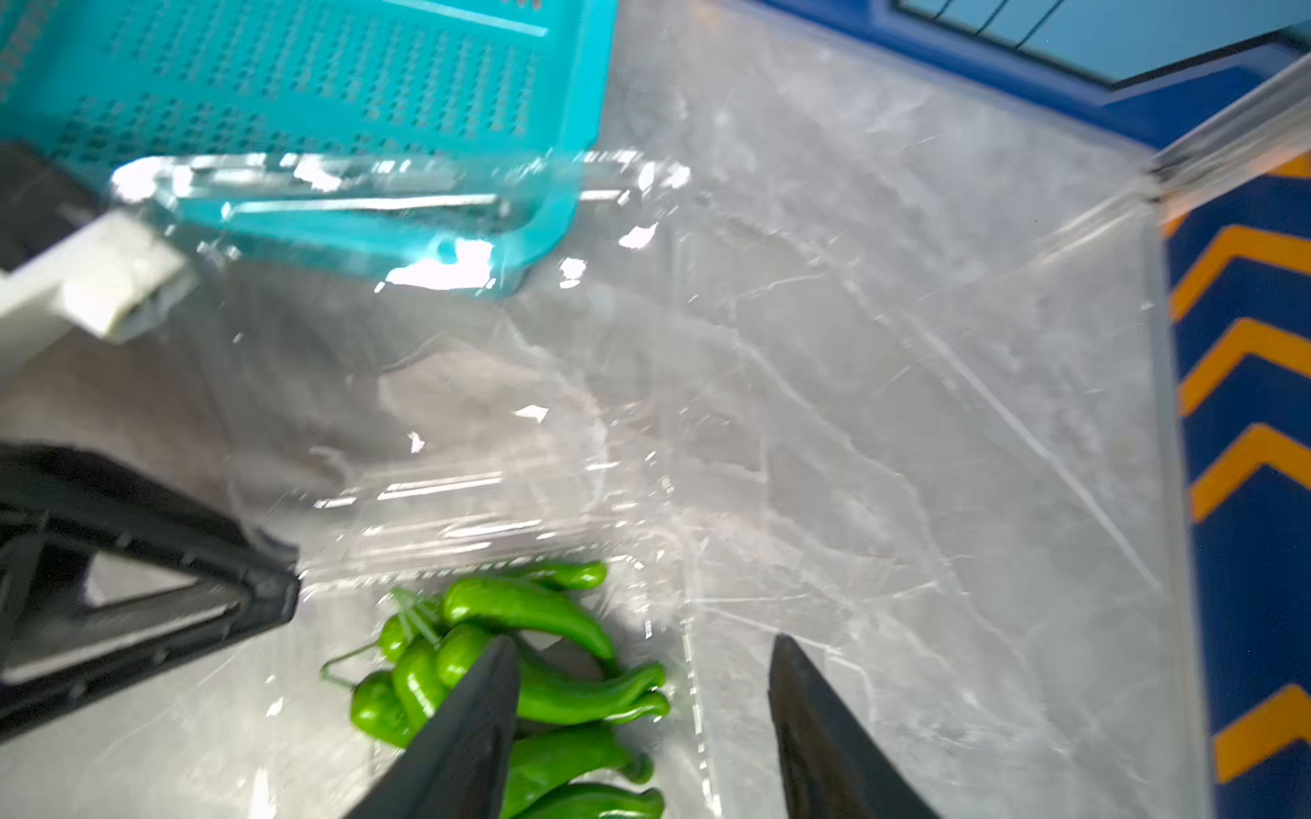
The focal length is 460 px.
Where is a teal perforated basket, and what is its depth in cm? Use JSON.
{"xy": [125, 78], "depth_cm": 27.7}
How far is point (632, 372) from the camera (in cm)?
28.1
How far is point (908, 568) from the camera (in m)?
0.276
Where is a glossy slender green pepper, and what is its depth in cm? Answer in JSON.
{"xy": [507, 604], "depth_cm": 20.5}
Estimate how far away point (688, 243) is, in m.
0.308
